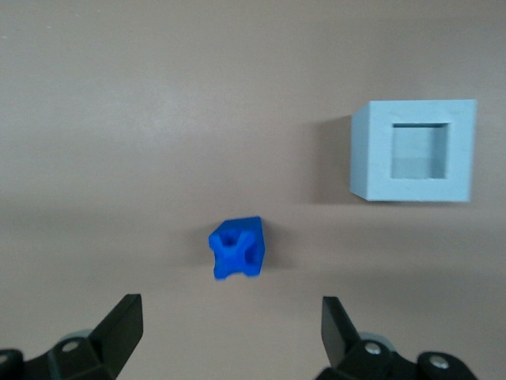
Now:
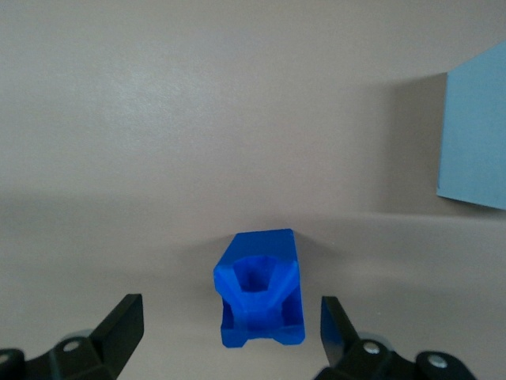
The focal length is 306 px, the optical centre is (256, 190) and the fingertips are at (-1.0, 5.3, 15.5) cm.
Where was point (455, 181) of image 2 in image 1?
[360, 183]
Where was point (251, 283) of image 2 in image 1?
[229, 243]
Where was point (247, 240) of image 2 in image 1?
[231, 223]
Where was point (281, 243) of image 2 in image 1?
[252, 224]
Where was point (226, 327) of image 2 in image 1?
[216, 268]
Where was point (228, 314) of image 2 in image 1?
[217, 262]
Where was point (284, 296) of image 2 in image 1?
[246, 248]
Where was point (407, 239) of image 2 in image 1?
[333, 221]
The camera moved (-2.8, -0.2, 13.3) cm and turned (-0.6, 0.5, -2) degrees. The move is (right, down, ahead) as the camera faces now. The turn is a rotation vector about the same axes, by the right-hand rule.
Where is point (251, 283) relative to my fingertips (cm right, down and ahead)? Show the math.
In image 1: (229, 243)
Lens distortion: small
Without the rotation = (229, 243) rotated by (0.6, -0.5, 2) degrees = (225, 239)
Parallax in y = 239 - 283 = -44 px
Pixels from centre = 239 - 190 = 49 px
Depth = (focal length * move down - pixels from centre * move ahead) / parallax = (306 * (-0.2) - 49 * 13.3) / (-44) = (-61.2 - 651.7) / (-44) = -712.9 / (-44) = 16.2 cm
Right of the camera = (x - centre x) * depth / focal length = (251 - 256) * 16.2 / 306 = -0.3 cm
Down from the camera = (y - centre y) * depth / focal length = (283 - 190) * 16.2 / 306 = 4.9 cm
From the fingertips = (right, down, depth) - fingertips = (-0.3, 4.9, 16.2) - (-1.0, 5.3, 15.5) = (0.7, -0.4, 0.7) cm
Between the fingers? maybe
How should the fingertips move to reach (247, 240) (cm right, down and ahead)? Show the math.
In image 1: (231, 223)
Lens distortion: small
Without the rotation = (231, 223) rotated by (0.6, -0.5, 2) degrees = (227, 219)
Parallax in y = 219 - 240 = -21 px
Pixels from centre = 219 - 190 = 29 px
Depth = (focal length * move down - pixels from centre * move ahead) / parallax = (306 * (-0.2) - 29 * 13.3) / (-21) = (-61.2 - 385.7) / (-21) = -446.9 / (-21) = 21.3 cm
Right of the camera = (x - centre x) * depth / focal length = (247 - 256) * 21.3 / 306 = -0.6 cm
Down from the camera = (y - centre y) * depth / focal length = (240 - 190) * 21.3 / 306 = 3.5 cm
From the fingertips = (right, down, depth) - fingertips = (-0.6, 3.5, 21.3) - (-1.0, 5.3, 15.5) = (0.4, -1.8, 5.8) cm
Between the fingers? no
